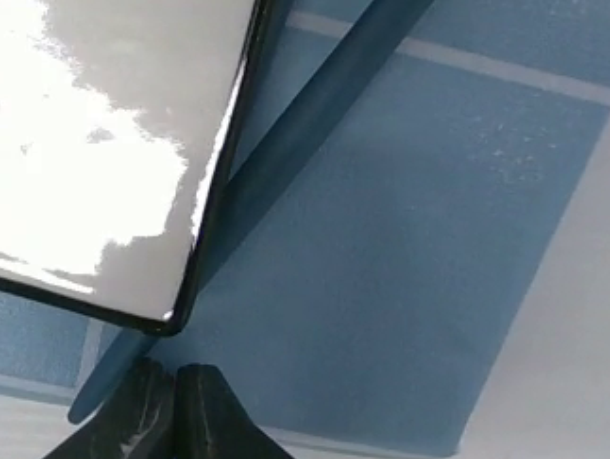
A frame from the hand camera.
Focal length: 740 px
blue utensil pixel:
(x=382, y=40)
